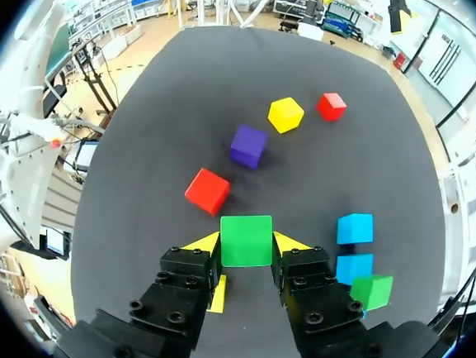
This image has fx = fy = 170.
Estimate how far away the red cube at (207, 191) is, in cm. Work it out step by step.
Actual size ~ 3.3 cm
Endpoints: (198, 207), (218, 175)
Apparent size = sqrt((218 - 198)**2 + (207 - 175)**2) = 38 px
Depth = focal length * actual size / apparent size = 170 * 3.3 / 38 = 14.8 cm
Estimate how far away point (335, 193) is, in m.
0.190
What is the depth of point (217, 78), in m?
0.252
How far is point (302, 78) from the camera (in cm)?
27.6
